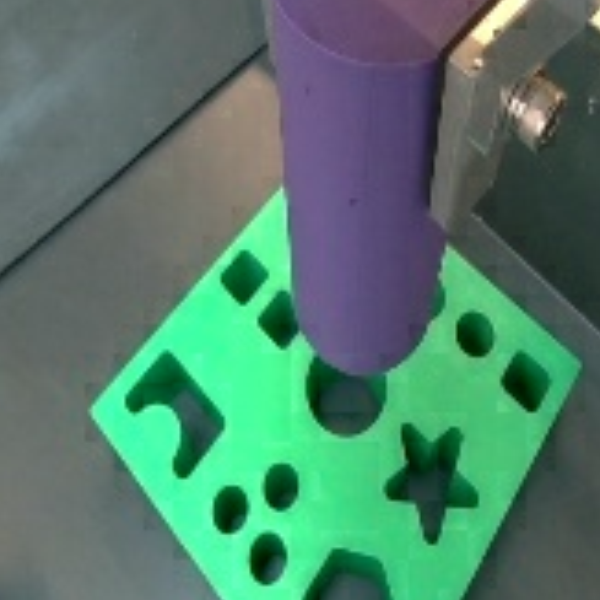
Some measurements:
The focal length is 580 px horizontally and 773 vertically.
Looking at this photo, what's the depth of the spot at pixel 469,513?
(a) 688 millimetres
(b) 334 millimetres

b

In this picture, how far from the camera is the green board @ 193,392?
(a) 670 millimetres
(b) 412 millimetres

b

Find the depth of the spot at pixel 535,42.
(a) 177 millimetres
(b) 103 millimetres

b

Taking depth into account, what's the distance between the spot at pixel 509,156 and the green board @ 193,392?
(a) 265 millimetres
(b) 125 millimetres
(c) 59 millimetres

a

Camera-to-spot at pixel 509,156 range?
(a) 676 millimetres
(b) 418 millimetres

b

